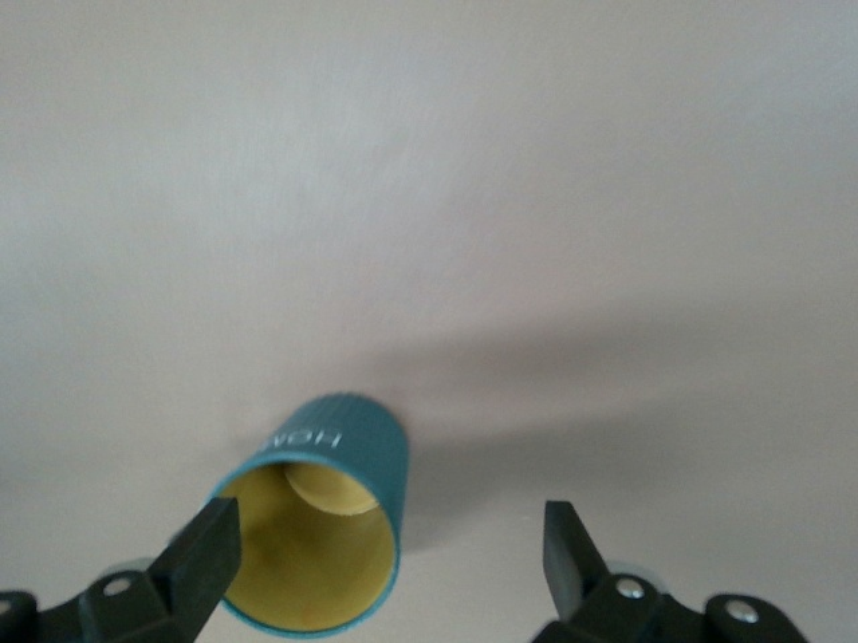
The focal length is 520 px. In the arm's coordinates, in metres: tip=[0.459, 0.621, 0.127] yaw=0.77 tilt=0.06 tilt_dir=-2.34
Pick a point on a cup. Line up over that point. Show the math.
Cup: pixel (319, 492)
Where the gripper would land: (424, 402)
Gap right in the picture ≈ -0.060 m
Gap up in the picture ≈ -0.050 m
Picture right, in the arm's axes = (cos(yaw), sin(yaw)) = (cos(0.77), sin(0.77)) = (0.718, 0.696)
Picture up, in the arm's axes = (-sin(yaw), cos(yaw)) = (-0.696, 0.718)
Move = gap right * picture right + gap up * picture up = -0.060 * (0.718, 0.696) + (-0.050) * (-0.696, 0.718) = (-0.008, -0.078) m
New position = tip + move = (0.459, 0.621) + (-0.008, -0.078) = (0.451, 0.543) m
Length of the move = sqrt((-0.008)^2 + (-0.078)^2) = 0.078 m
Lined up already (within 0.02 m)? 0.078 >= 0.02, so no
